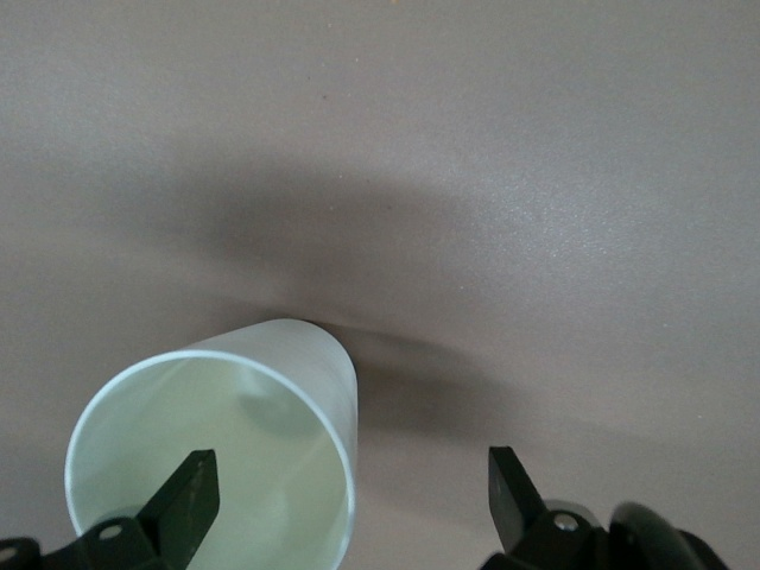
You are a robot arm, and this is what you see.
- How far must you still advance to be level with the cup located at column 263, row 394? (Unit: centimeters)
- 3.3 centimeters
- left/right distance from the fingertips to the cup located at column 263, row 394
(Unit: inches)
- left by 1.6 inches
